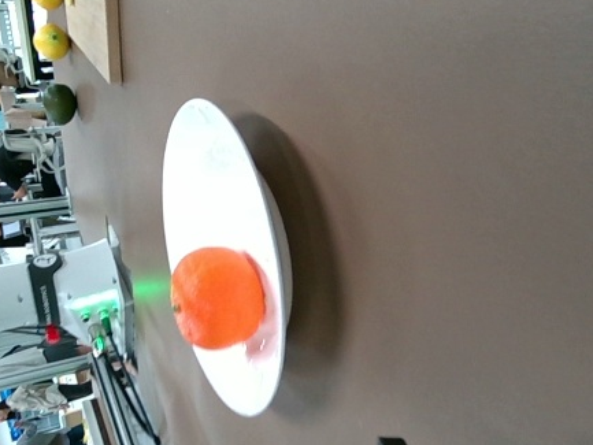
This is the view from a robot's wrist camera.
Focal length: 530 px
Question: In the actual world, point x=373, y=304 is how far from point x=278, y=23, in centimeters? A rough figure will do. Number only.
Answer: 17

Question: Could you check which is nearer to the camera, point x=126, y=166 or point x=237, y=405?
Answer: point x=237, y=405

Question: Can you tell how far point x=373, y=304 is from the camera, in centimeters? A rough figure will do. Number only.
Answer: 26

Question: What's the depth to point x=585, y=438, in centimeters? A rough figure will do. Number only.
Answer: 17

